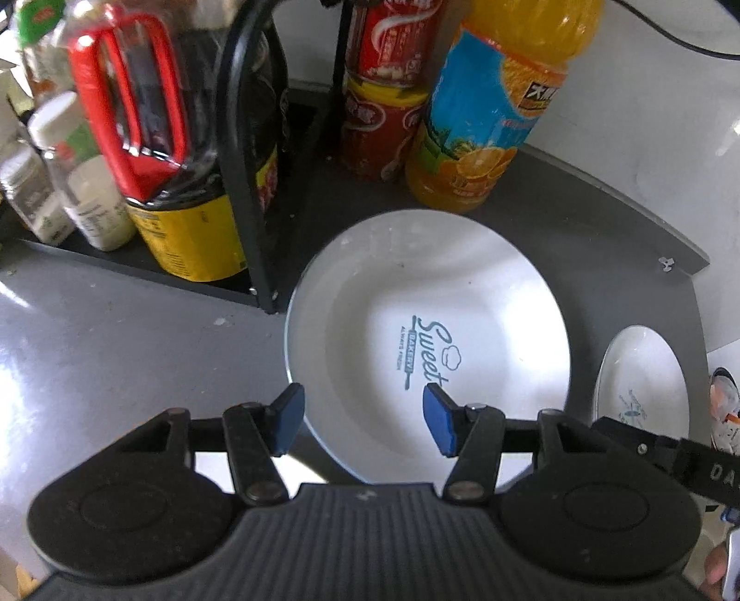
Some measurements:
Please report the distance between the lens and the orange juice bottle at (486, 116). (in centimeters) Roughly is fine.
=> 20 cm.
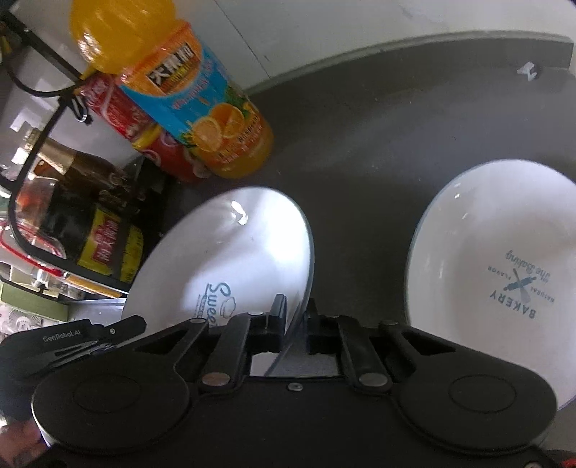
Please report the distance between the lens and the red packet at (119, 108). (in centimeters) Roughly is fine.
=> 20 cm.
